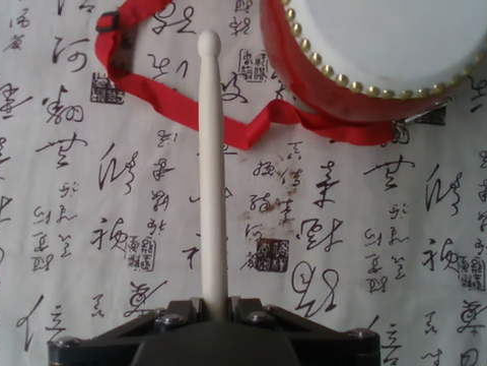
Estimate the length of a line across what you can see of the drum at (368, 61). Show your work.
True size ≈ 15.7 cm
Endpoints: (270, 61), (481, 61)
Size in pixels = 481 - 270 = 211 px
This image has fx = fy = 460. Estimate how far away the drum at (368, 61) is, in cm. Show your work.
Distance = focal length · true size / size in pixels = 460 · 15.7 / 211 = 34.2 cm
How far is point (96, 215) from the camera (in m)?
0.423
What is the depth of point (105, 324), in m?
0.416
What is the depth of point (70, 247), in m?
0.421
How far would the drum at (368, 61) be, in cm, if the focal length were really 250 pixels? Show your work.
Distance = focal length · true size / size in pixels = 250 · 15.7 / 211 = 18.6 cm
